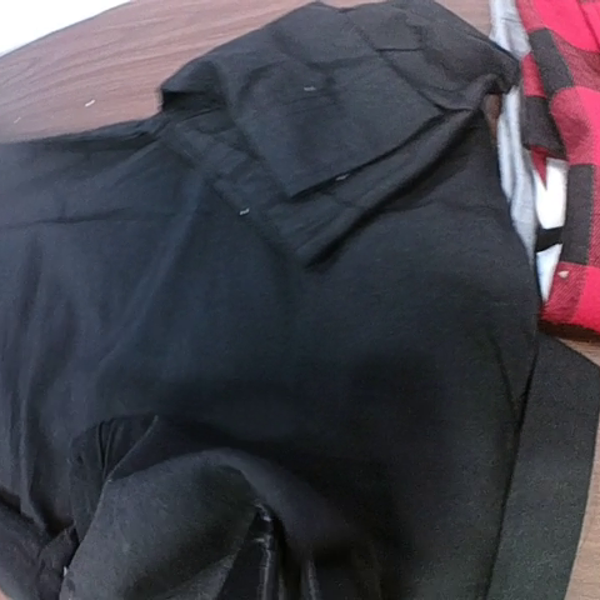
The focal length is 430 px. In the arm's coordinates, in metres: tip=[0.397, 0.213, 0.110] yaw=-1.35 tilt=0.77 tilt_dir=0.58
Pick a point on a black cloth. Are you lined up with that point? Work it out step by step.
Black cloth: pixel (214, 349)
Spot straight below the gripper: (347, 481)
Error right in the image ≈ -0.064 m
Error up in the image ≈ 0.062 m
Image right, in the arm's axes = (cos(yaw), sin(yaw)) = (cos(-1.35), sin(-1.35)) = (0.219, -0.976)
Image up, in the arm's axes = (-sin(yaw), cos(yaw)) = (0.976, 0.219)
Move = error right * image right + error up * image up = -0.064 * (0.219, -0.976) + 0.062 * (0.976, 0.219) = (0.046, 0.076) m
Target = tip + move = (0.397, 0.213) + (0.046, 0.076) = (0.443, 0.289) m
Distance to move = sqrt(0.046^2 + 0.076^2) = 0.089 m
Lined up (within 0.02 m)? 0.089 >= 0.02, so no
